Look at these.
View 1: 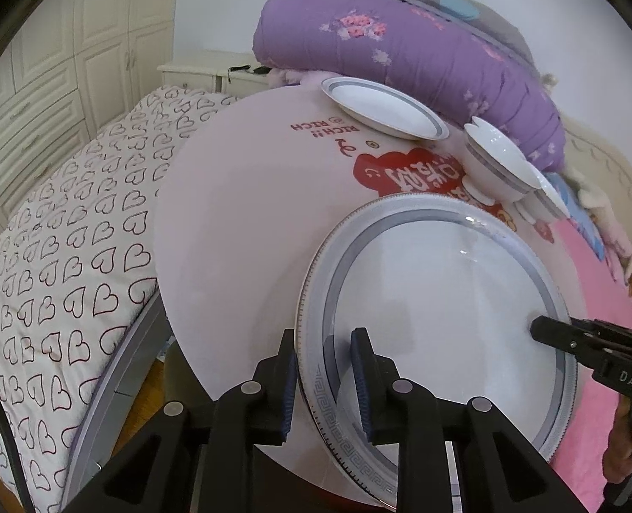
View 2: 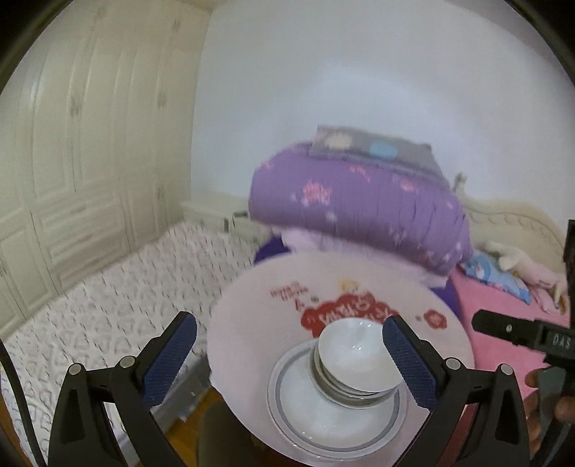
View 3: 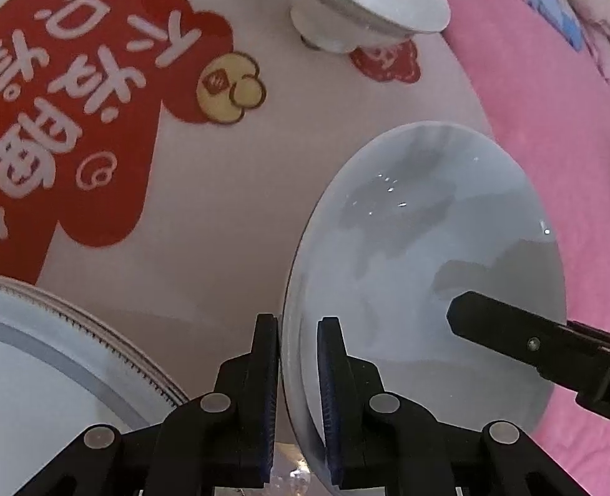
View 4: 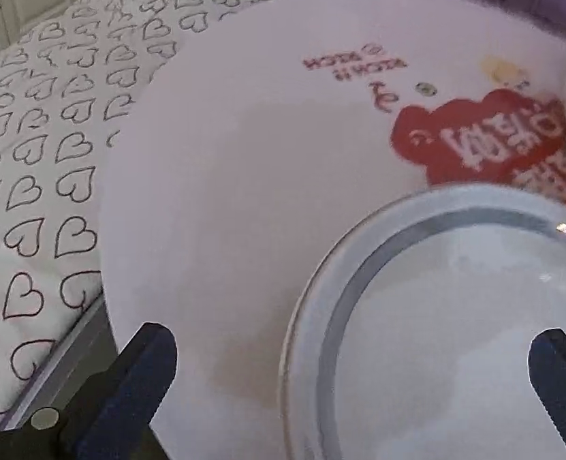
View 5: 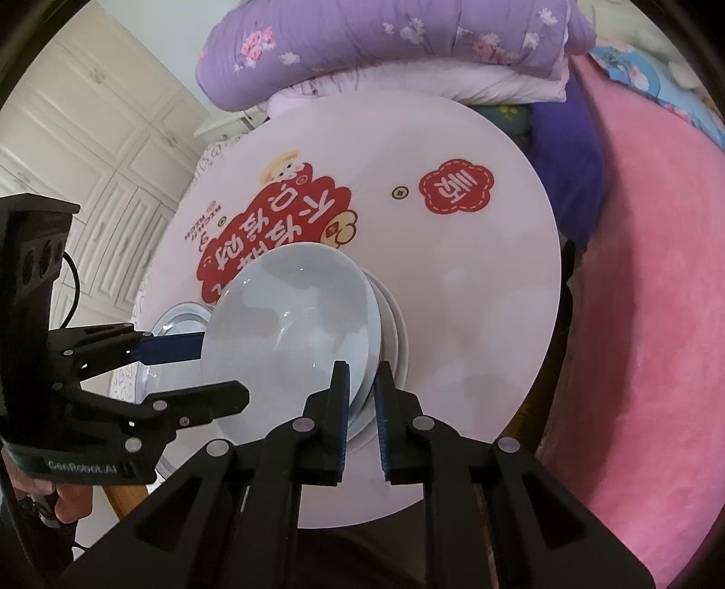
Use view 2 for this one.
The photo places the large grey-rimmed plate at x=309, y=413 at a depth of 272 millimeters.
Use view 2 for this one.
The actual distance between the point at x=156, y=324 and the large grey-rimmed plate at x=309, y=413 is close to 803 millimeters.
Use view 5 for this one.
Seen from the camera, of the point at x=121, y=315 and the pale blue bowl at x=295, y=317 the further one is the point at x=121, y=315.
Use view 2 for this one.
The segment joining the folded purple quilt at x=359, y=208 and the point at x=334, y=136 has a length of 475 millimeters.
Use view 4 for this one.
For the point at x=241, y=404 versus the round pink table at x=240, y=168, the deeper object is the round pink table at x=240, y=168.
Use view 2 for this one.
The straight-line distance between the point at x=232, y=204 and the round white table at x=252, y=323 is 1483 millimeters.
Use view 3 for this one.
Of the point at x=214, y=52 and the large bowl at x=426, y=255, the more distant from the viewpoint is the point at x=214, y=52.
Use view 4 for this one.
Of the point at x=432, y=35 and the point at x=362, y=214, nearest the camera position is the point at x=362, y=214.
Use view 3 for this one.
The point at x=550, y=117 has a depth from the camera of 686 millimeters.
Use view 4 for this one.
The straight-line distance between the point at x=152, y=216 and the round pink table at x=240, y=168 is 59 millimeters.
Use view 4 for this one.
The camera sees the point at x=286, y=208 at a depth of 242 millimeters.
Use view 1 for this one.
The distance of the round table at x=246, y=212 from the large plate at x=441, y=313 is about 157 millimeters.
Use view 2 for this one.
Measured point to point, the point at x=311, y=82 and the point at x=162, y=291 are 1546 millimeters apart.
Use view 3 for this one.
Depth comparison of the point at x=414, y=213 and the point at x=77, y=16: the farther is the point at x=77, y=16.
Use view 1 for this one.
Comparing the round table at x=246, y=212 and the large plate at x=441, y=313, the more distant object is the round table.
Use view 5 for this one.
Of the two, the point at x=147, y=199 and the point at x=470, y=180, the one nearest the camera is the point at x=470, y=180.
